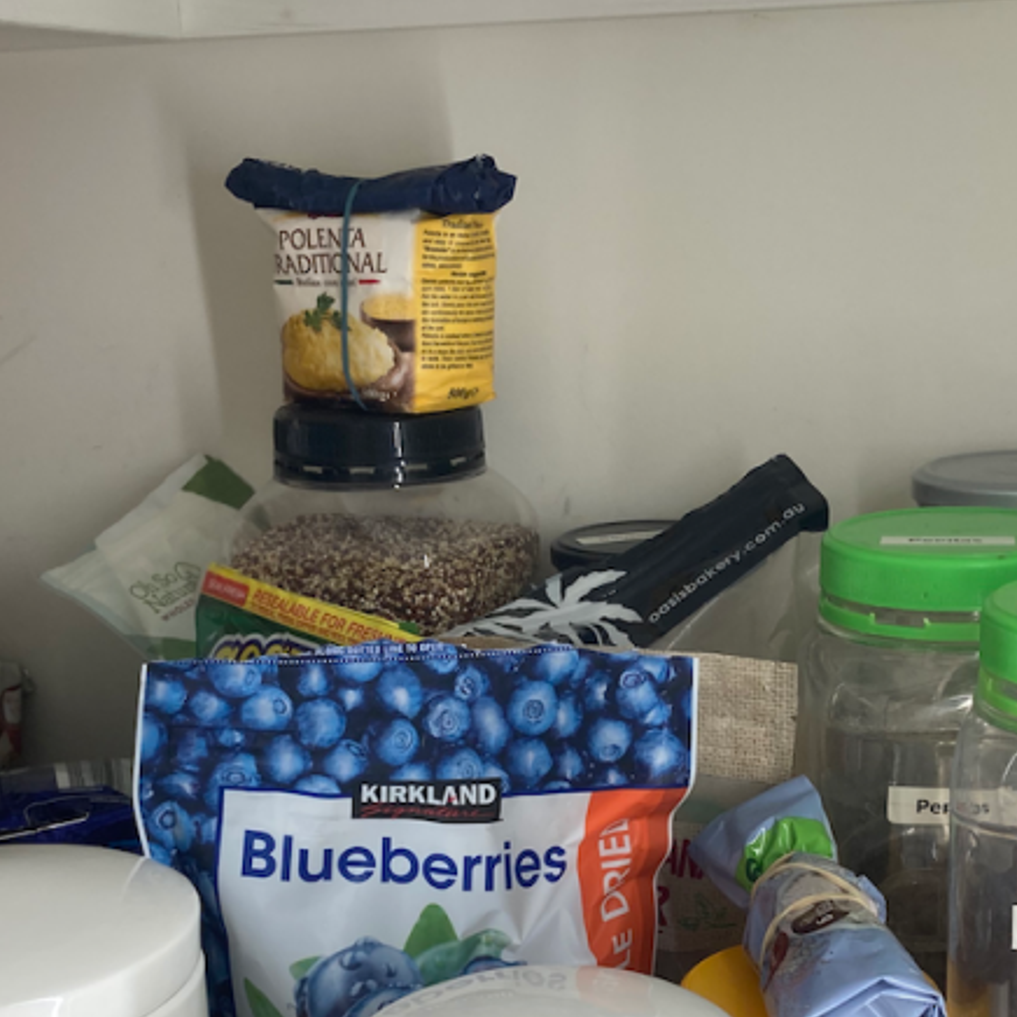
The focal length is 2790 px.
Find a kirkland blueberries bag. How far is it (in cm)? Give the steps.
Location: (397, 852)
Edges: (211, 1015), (684, 656)
Apparent size = √((684 - 211)² + (1015 - 656)²) = 594 px
Actual size ≈ 20.5 cm
Distance from the camera = focal length · actual size / apparent size = 2790 · 20.5 / 594 = 96.3 cm
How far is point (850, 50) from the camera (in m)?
1.076
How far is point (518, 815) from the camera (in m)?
0.961
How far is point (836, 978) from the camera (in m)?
0.855
